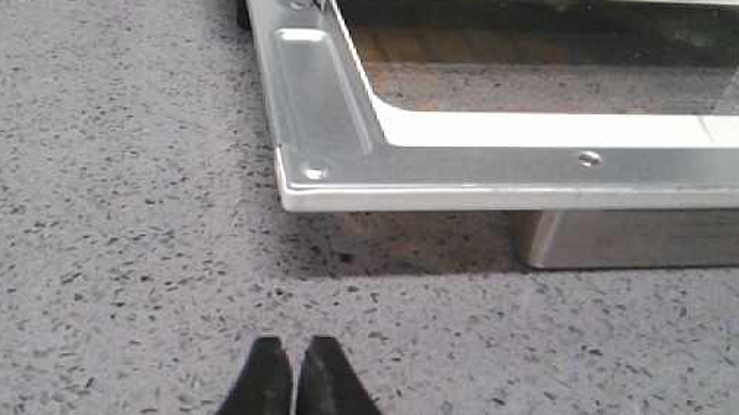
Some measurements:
**What up/down adjustment of the end effector, in its own frame, centers it on the oven?**
up: 0.6 inches

**how far forward must the claw go to be level with the oven
A: 4.8 inches
B: 1.2 inches
C: 9.6 inches
D: 2.4 inches**
C

**How far sideways must you move the gripper to be aligned with the oven?
A: right: 3.5 inches
B: left: 3.5 inches**
A

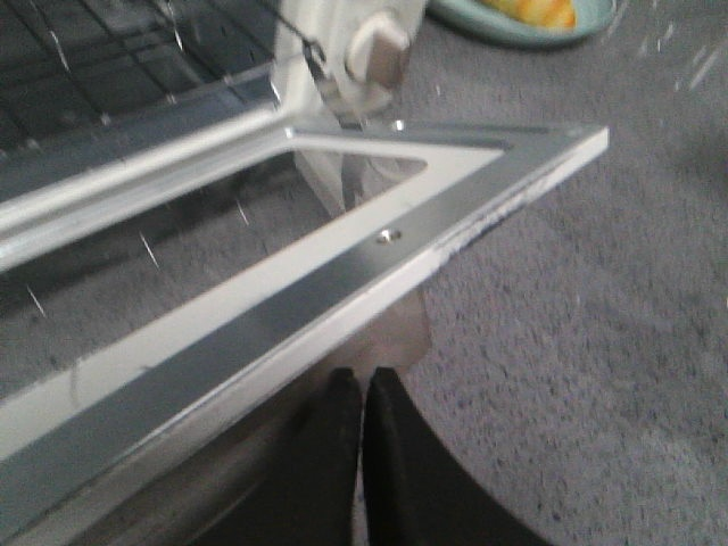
**What up/down adjustment of the end effector, in its own frame, centers it on the teal plate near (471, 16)?
A: up: 3.4 inches
B: down: 3.4 inches**
A

**how far forward must the claw go to be level with the teal plate
A: 13.8 inches
B: 23.1 inches**
A

**How far sideways must you move the gripper to be aligned with the teal plate?
A: right: 3.3 inches
B: left: 3.3 inches**
A

